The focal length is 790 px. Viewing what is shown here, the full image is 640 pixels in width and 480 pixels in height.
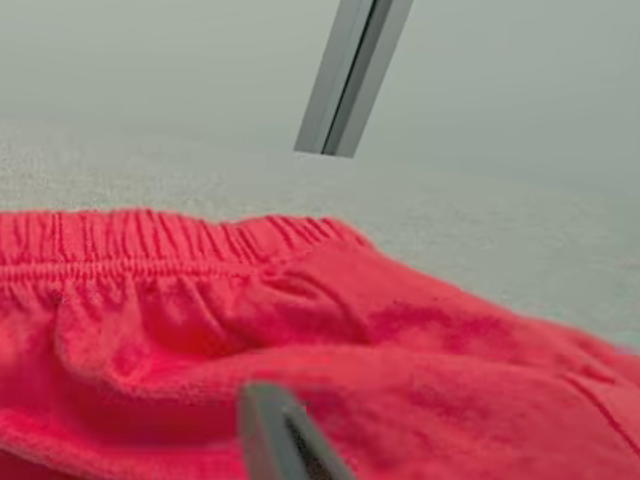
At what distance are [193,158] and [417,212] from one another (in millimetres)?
113

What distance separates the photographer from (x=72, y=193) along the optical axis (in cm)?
33.6

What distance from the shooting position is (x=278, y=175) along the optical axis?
41.3cm

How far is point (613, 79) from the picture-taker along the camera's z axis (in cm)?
82.7

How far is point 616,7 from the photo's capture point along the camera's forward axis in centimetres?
78.7

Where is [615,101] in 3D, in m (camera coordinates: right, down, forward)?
(0.264, -0.126, 0.841)

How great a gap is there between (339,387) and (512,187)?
0.34m

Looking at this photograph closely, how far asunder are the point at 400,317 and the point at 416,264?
0.16 metres

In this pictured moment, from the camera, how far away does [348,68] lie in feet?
2.44

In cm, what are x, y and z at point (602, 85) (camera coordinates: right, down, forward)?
(24.9, -13.9, 82.7)

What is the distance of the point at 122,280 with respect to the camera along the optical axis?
6.94 inches

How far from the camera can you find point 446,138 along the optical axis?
0.81 m

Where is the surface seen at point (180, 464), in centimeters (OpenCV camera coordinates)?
(-3.0, 5.0, 17.2)

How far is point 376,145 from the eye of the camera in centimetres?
79.3

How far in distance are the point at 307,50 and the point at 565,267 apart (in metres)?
0.38

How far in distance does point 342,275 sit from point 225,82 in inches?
21.24

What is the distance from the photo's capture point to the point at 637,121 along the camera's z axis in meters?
0.86

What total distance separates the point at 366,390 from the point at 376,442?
0.43 inches
